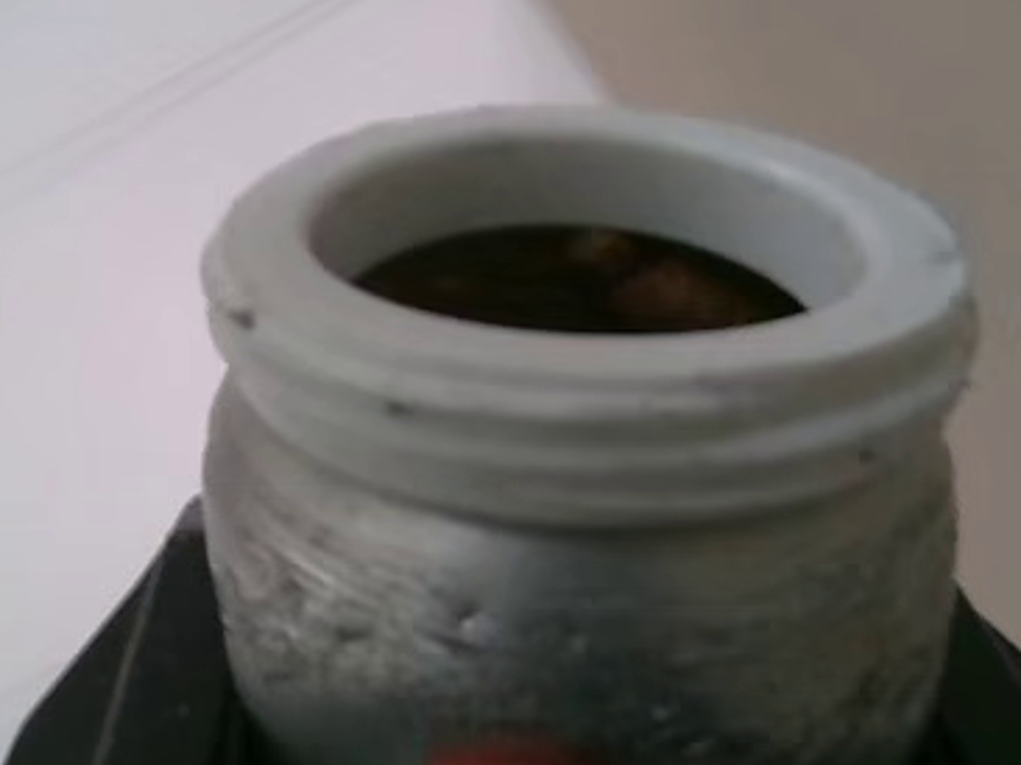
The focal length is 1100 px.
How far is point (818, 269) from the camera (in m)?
0.06
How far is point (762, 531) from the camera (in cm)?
5.3
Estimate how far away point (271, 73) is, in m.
0.78
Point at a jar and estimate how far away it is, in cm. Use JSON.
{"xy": [656, 556], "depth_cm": 5.2}
